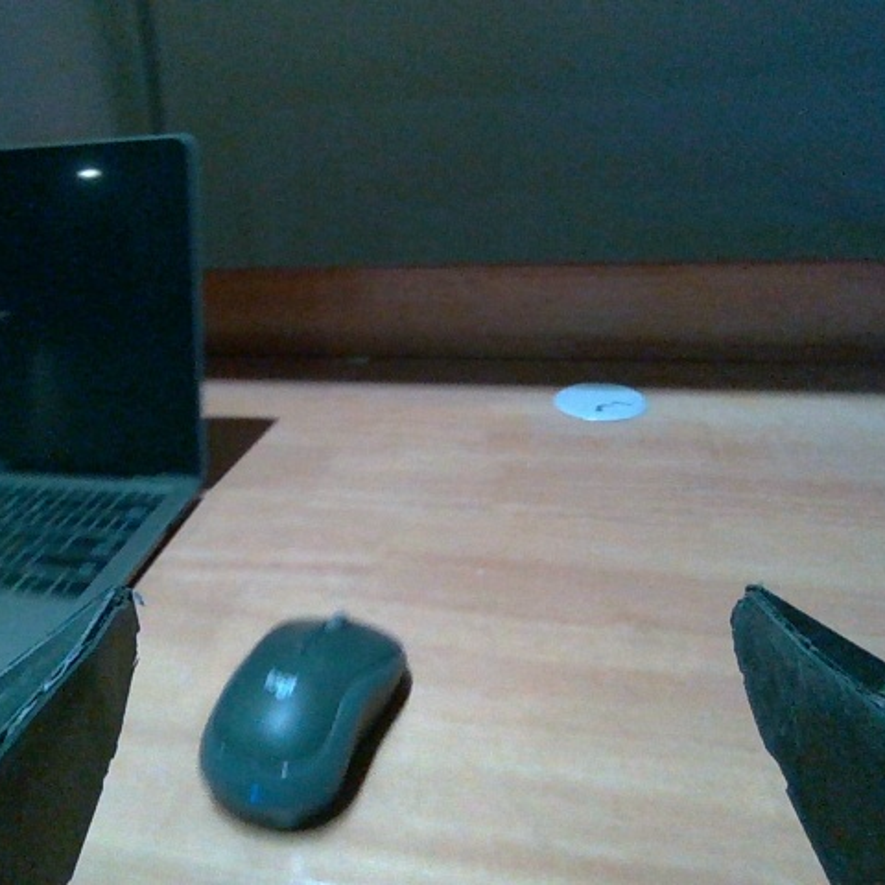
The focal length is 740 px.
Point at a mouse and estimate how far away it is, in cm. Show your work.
Location: (305, 718)
Opposite edges: (232, 815), (357, 621)
Span in pixels = sqrt((357 - 232)^2 + (815 - 621)^2) = 231 px
True span: about 8.2 cm
Distance from the camera = focal length * true span / span in pixels = 740 * 8.2 / 231 = 26.3 cm
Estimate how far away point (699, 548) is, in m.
0.38
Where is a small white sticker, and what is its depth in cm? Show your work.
Location: (600, 404)
Opposite edges: (552, 402), (646, 402)
Span in pixels = 646 - 552 = 94 px
True span: about 6.9 cm
Distance from the camera = focal length * true span / span in pixels = 740 * 6.9 / 94 = 54.3 cm
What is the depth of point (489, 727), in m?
0.28
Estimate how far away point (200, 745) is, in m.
0.26
